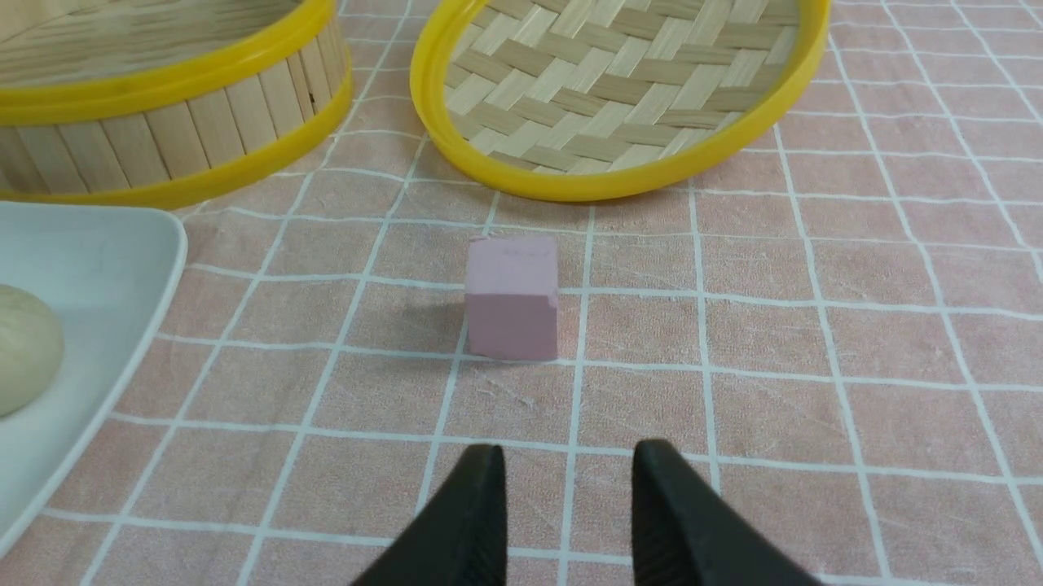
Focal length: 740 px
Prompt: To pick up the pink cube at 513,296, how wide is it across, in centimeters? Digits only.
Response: 3.4

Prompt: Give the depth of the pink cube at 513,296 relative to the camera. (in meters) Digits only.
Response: 0.265

